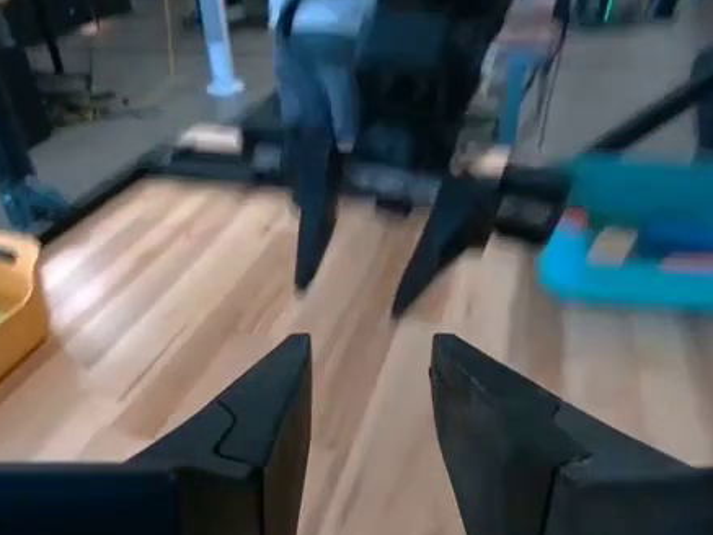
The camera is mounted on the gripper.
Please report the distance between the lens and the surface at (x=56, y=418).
0.371 m.
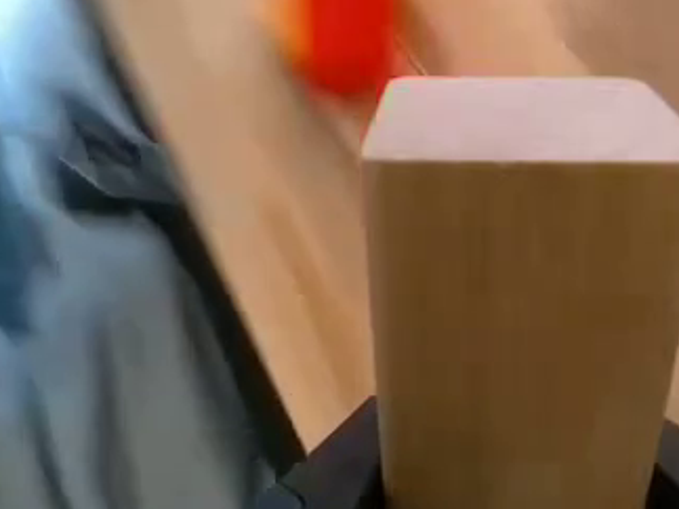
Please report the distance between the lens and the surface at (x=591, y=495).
0.071 m.
